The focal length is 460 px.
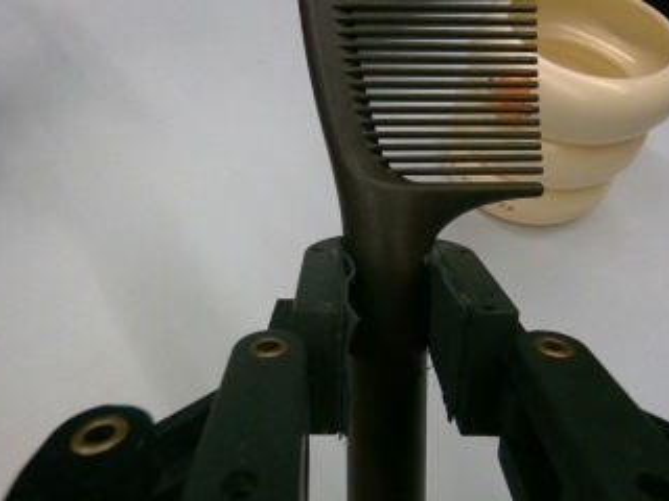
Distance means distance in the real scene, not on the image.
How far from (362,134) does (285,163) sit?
217mm

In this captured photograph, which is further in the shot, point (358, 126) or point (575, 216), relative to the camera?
point (575, 216)

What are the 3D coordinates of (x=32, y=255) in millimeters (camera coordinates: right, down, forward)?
(-165, 3, 253)

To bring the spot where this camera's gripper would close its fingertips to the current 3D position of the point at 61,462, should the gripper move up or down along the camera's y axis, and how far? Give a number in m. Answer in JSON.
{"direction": "down", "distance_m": 0.018}

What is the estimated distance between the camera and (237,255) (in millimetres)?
254

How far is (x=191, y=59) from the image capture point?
345mm

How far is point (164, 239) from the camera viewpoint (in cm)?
25.9

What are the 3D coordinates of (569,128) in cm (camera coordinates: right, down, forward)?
(10.6, -5.5, 20.0)

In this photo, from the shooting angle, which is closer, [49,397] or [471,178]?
[471,178]

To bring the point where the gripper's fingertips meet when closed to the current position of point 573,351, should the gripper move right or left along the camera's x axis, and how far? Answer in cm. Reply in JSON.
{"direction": "right", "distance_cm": 2.1}

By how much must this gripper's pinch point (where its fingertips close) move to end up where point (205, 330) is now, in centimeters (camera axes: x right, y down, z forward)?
(-7.7, 3.4, 11.9)

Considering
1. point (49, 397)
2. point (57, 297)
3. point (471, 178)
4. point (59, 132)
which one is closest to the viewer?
point (471, 178)

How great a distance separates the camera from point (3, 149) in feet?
0.961

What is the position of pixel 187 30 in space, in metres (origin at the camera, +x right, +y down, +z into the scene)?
(-0.117, -0.176, 0.364)

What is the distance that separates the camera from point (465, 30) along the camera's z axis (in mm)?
80

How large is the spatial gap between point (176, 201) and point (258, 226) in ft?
0.174

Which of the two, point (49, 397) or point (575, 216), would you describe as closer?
point (49, 397)

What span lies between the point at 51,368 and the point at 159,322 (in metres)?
0.052

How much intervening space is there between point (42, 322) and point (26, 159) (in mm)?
119

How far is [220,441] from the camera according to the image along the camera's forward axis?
5.0 centimetres

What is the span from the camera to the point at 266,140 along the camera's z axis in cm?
30.1

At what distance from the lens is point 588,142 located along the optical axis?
0.205m

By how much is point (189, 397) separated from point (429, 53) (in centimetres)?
18.8

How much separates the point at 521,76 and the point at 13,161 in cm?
31.3

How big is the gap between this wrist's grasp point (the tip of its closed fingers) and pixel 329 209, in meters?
0.164

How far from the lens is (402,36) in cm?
7.9

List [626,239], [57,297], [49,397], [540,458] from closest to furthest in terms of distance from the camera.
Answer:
[540,458]
[49,397]
[57,297]
[626,239]
